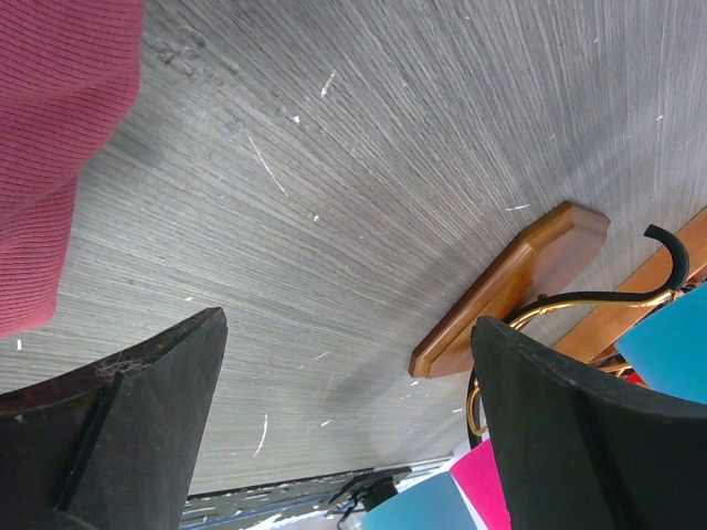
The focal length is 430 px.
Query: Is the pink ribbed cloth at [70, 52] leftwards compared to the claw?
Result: yes
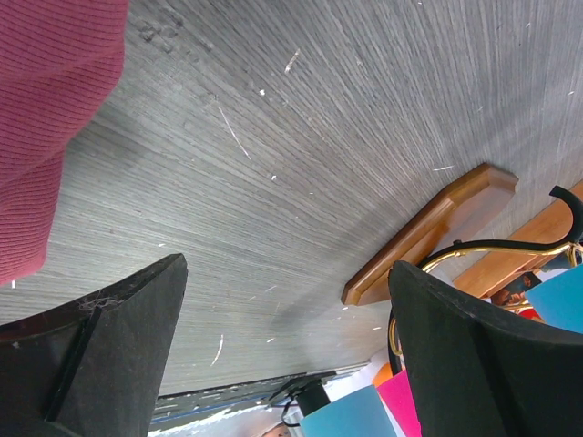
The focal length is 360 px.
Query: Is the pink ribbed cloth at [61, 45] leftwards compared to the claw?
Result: yes
